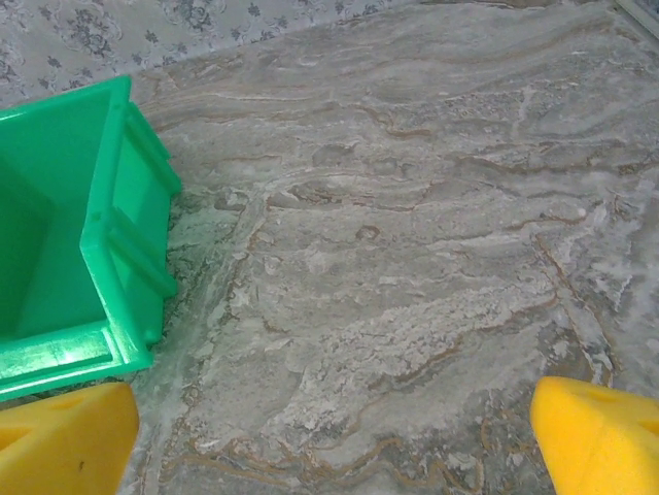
Check which of the green bin at 62,258 and point 435,366 is farther from the camera.
Answer: the green bin at 62,258
What distance is point 392,108 from the camera at?
Answer: about 12 inches
Is it more than 7.4 inches from the camera to point 251,165? (yes/no)
Answer: yes
Which is nearer in depth, point 630,86 or point 407,384?
Answer: point 407,384
How far from the camera would you say point 503,271 is?
Answer: about 9 inches
How far away does point 198,236 sit from the point where this was shot?
Answer: about 11 inches
Let me check the distance from the green bin at 62,258 to point 198,236.
Answer: about 4 inches
Find the real distance, not the image one, between point 392,108 and point 407,384.
Answer: about 8 inches
